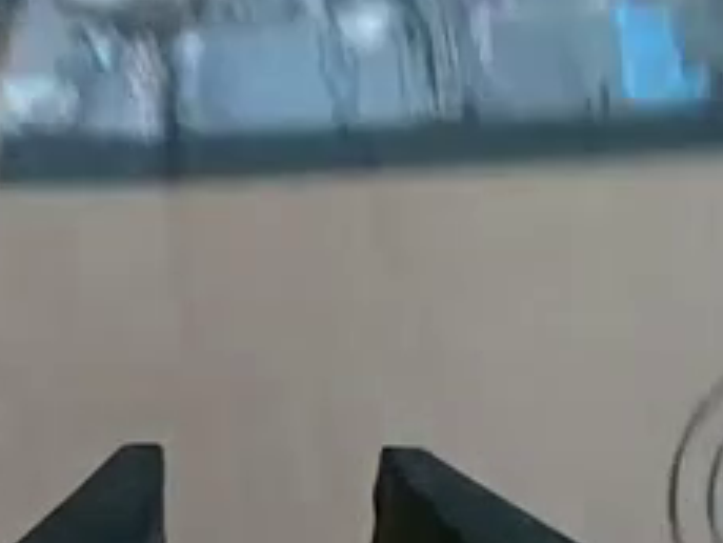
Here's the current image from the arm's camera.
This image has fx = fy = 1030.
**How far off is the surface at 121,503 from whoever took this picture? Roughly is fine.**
about 85 millimeters

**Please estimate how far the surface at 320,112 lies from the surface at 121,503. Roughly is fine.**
about 211 millimeters

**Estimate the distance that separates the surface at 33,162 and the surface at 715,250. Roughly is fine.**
about 185 millimeters

